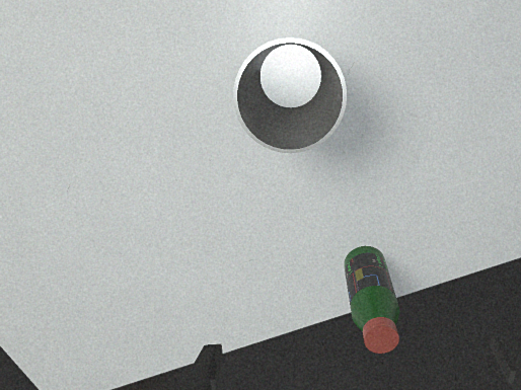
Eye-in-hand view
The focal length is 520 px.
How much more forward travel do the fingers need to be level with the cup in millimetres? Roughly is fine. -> 355 millimeters.
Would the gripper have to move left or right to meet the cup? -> Left.
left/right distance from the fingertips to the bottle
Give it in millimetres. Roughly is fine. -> Right 56 millimeters.
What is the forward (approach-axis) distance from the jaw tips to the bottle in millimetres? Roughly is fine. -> 266 millimeters.
